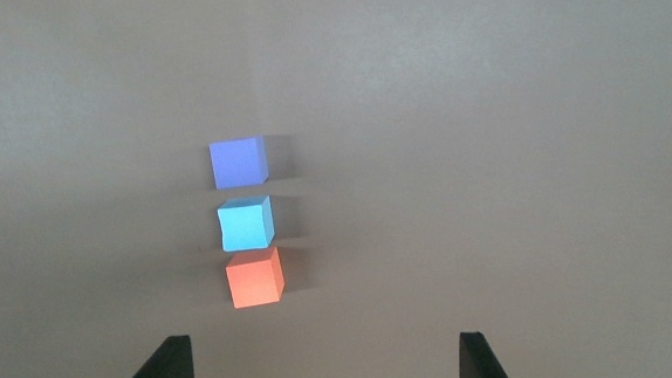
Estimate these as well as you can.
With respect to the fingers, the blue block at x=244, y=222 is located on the left.
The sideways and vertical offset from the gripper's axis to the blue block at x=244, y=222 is 13.2 centimeters to the left and 5.1 centimeters down.
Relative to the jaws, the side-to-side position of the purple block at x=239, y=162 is 13.5 centimeters to the left.
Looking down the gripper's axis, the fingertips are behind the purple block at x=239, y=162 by 42.5 centimeters.
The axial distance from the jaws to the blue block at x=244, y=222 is 42.6 centimeters.
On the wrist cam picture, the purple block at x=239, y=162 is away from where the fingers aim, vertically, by 2.9 centimeters up.
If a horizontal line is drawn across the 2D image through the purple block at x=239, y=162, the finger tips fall below it.
